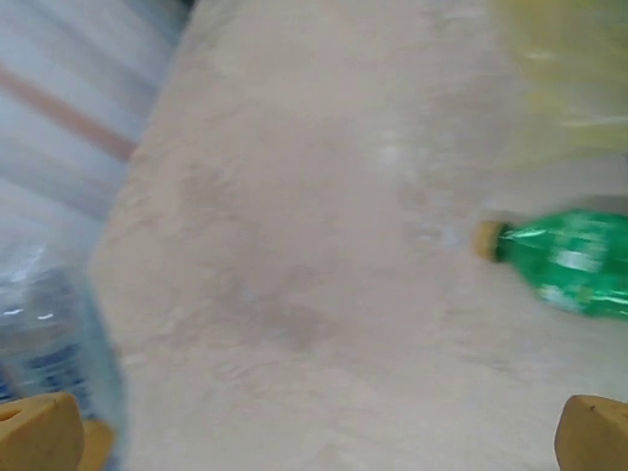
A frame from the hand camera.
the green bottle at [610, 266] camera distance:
11.5 inches
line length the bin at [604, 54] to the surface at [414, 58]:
14.5 inches
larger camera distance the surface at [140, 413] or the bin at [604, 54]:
The surface at [140, 413]
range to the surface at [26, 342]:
6.9 inches
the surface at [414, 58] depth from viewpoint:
19.5 inches
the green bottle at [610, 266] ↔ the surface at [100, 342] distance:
11.4 inches
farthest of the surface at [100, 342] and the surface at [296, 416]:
The surface at [296, 416]
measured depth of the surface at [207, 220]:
23.1 inches
